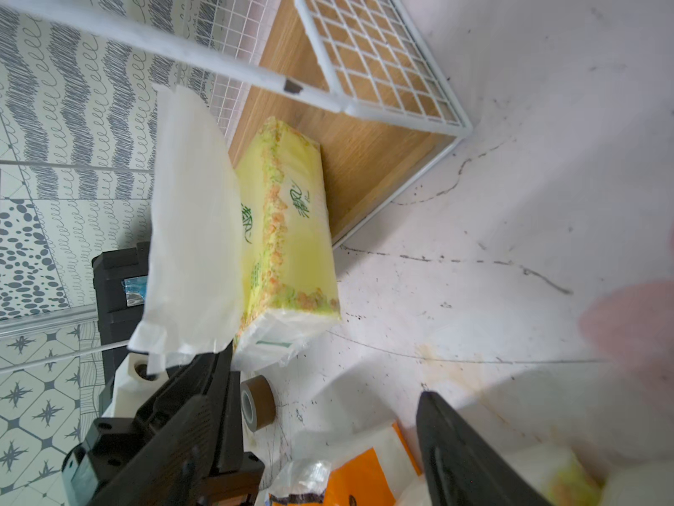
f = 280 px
Q: Check whether the end effector's approach axis comes within 0.93 cm of the pale yellow-green pack at <288, 262>. (Y/N)
A: N
Q: If the hand keeps moving straight where it points, how far until the fingertips are level with the pale yellow-green pack at <288, 262> (cm)? Just the number.
A: 6
Q: Estimate the camera's range to the small brown tape roll at <257, 401>. Answer in cm. Just the number.
A: 34
